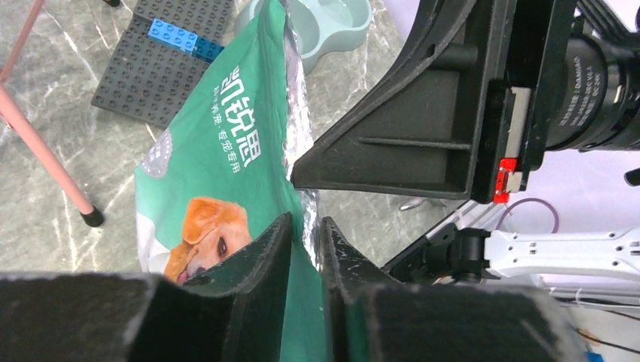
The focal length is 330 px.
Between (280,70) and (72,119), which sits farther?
(72,119)

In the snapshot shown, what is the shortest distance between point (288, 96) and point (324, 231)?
7.5 centimetres

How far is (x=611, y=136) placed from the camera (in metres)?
0.160

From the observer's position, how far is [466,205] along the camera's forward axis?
72.6 centimetres

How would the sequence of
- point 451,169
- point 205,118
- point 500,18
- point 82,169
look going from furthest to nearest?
point 82,169 > point 205,118 > point 451,169 > point 500,18

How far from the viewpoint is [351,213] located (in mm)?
587

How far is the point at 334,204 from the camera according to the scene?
577 millimetres

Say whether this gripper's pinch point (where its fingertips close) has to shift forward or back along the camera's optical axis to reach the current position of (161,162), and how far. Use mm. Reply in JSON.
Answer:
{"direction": "forward", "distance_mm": 87}

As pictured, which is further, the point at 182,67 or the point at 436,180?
the point at 182,67

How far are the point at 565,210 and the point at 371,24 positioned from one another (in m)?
0.582

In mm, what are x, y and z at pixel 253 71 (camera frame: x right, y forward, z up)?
(-38, 191, 66)

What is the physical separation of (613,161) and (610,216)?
115 mm

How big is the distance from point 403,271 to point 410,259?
2.8cm

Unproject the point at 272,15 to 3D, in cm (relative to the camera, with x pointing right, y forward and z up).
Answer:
(-2.4, 16.6, 8.6)

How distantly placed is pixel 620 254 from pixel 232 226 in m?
0.445

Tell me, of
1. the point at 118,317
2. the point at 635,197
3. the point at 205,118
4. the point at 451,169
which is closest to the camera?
the point at 118,317

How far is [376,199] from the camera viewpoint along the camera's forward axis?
0.619 m

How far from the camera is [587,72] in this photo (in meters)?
0.141

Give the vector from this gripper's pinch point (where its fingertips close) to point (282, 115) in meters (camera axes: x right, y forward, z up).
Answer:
(-0.012, 0.012, 0.051)

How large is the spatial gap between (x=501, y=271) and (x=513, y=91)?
1.407 ft

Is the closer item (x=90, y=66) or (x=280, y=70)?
(x=280, y=70)

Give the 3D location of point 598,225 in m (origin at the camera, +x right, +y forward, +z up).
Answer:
(0.558, 0.642, -0.085)

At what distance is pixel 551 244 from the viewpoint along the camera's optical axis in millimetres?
436

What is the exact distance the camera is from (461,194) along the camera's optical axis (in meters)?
0.145

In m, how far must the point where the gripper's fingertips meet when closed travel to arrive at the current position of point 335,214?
0.425

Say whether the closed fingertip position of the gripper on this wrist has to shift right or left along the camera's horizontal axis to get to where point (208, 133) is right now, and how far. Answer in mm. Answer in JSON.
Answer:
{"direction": "left", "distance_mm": 66}

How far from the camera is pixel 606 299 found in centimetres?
57.1
